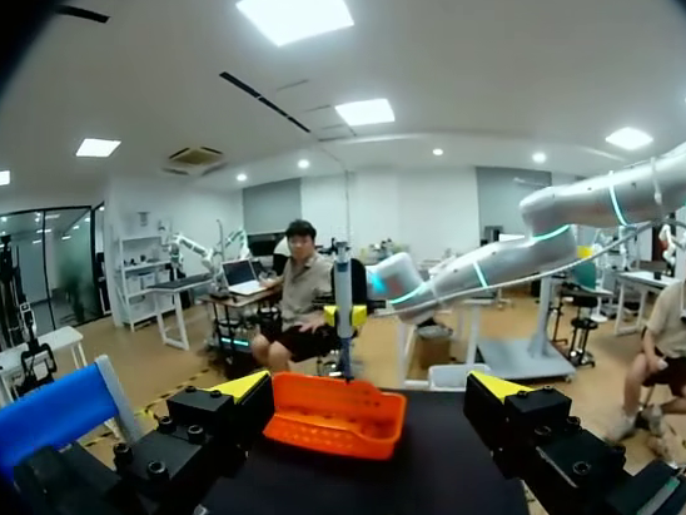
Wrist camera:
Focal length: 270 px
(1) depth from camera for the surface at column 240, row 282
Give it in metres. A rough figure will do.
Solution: 2.25
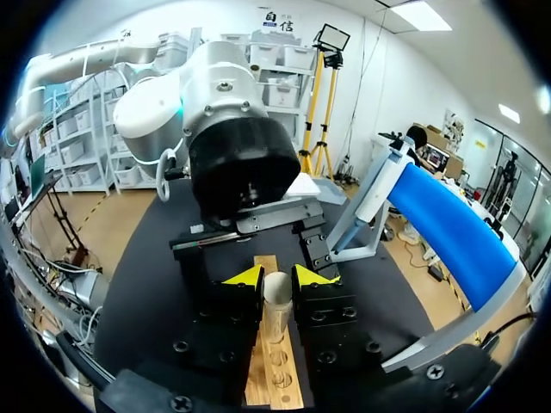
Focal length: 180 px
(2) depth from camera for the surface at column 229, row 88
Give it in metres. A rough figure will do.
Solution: 0.15
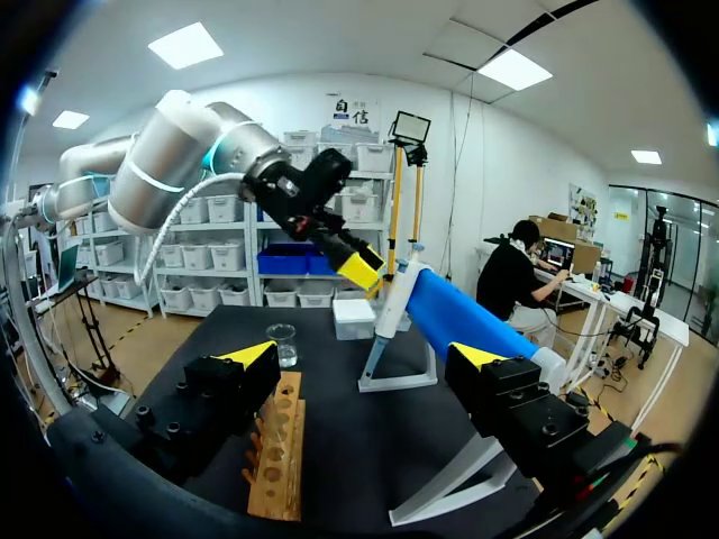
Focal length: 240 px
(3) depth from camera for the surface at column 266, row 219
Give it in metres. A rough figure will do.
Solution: 1.81
